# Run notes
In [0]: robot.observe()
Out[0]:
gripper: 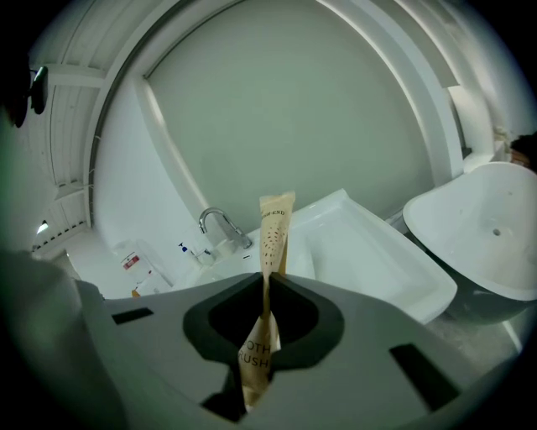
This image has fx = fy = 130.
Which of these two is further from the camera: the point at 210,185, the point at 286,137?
the point at 210,185
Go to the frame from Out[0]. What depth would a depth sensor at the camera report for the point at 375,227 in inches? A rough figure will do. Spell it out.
ten inches
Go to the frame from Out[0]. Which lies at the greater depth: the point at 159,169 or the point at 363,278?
the point at 159,169
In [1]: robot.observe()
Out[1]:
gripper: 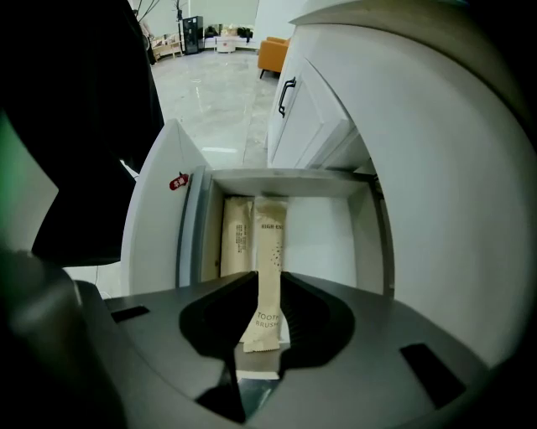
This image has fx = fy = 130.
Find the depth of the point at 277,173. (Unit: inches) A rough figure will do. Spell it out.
six inches
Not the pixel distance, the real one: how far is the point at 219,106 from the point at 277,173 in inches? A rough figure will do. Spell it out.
fifty-three inches
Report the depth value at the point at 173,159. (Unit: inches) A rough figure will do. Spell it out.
four inches
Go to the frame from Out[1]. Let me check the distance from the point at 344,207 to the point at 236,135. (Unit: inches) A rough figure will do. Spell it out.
thirty-seven inches
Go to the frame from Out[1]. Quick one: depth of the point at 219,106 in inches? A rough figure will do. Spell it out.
thirty-eight inches
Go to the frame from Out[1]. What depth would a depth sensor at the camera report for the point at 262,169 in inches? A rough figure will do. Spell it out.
six inches
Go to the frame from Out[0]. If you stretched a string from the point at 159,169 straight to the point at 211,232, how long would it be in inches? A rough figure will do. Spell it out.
twenty-one inches
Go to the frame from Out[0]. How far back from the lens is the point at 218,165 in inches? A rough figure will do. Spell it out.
twenty-nine inches
